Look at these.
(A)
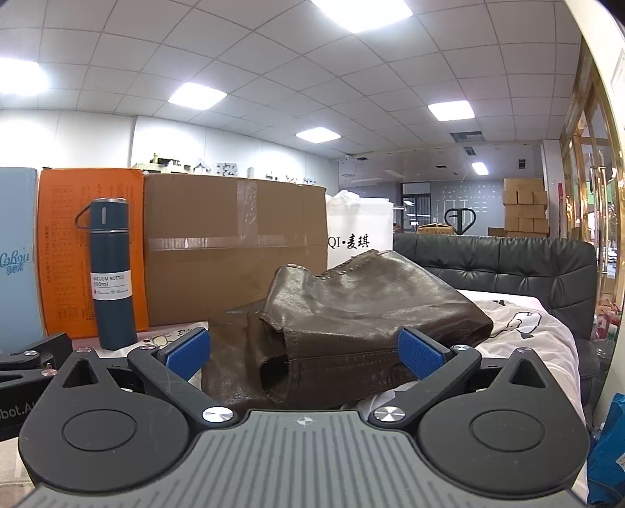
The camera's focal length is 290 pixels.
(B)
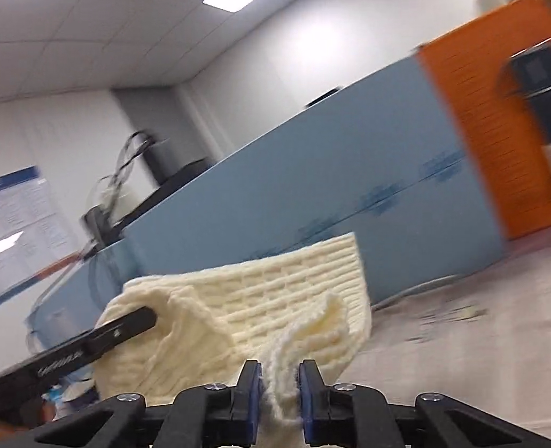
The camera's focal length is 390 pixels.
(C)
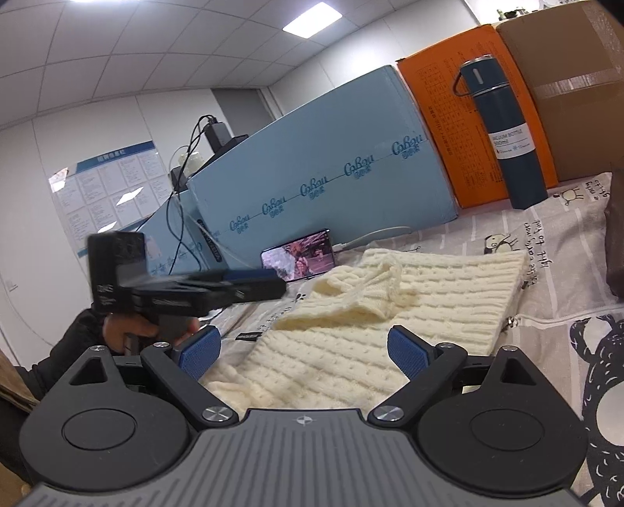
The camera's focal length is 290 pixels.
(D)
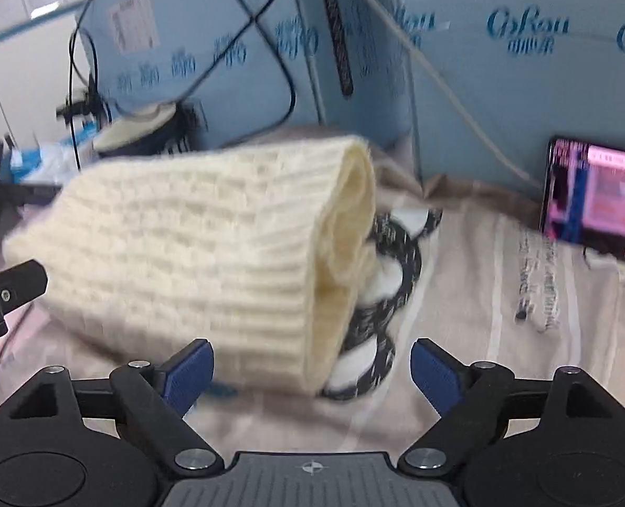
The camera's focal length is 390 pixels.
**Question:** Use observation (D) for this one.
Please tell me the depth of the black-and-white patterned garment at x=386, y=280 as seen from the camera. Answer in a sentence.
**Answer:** Measured from the camera, the black-and-white patterned garment at x=386, y=280 is 217 mm away.

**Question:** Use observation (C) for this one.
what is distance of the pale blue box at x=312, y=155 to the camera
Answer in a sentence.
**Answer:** Looking through the camera, the pale blue box at x=312, y=155 is about 468 mm away.

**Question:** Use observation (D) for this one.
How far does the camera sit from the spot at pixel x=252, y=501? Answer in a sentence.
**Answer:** Seen from the camera, the spot at pixel x=252, y=501 lies at a depth of 47 mm.

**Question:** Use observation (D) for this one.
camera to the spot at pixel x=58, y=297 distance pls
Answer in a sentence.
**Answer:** Seen from the camera, the spot at pixel x=58, y=297 lies at a depth of 187 mm.

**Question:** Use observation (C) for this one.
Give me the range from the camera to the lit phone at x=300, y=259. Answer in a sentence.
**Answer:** The lit phone at x=300, y=259 is at a depth of 507 mm.

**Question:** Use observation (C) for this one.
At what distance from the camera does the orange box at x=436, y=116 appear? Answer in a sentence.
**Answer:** In camera coordinates, the orange box at x=436, y=116 has a depth of 412 mm.

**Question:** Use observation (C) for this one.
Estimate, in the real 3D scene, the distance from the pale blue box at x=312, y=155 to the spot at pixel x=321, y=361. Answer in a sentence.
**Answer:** The pale blue box at x=312, y=155 and the spot at pixel x=321, y=361 sit about 351 mm from each other.

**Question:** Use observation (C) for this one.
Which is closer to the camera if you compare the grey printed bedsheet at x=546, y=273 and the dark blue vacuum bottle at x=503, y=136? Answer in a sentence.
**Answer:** Of the grey printed bedsheet at x=546, y=273 and the dark blue vacuum bottle at x=503, y=136, nearest the camera position is the grey printed bedsheet.

